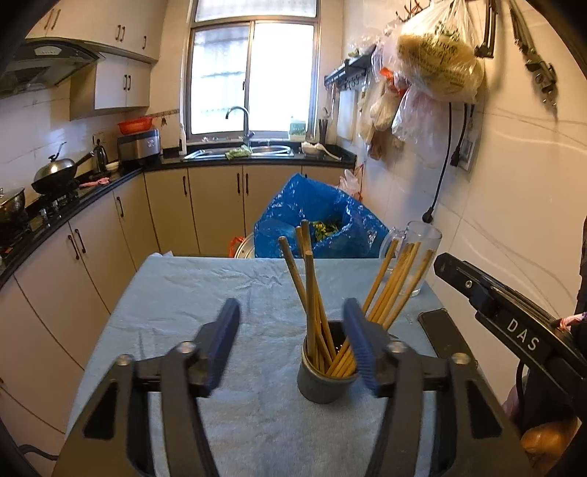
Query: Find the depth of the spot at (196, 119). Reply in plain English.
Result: That's 1.72 metres.
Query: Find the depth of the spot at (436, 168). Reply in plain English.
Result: That's 0.54 metres.
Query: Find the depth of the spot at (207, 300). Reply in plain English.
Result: That's 0.41 metres.
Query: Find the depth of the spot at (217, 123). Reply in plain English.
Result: That's 1.76 metres.
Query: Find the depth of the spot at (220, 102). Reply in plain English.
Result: That's 1.67 metres.
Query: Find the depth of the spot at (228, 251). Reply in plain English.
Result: That's 1.66 metres.
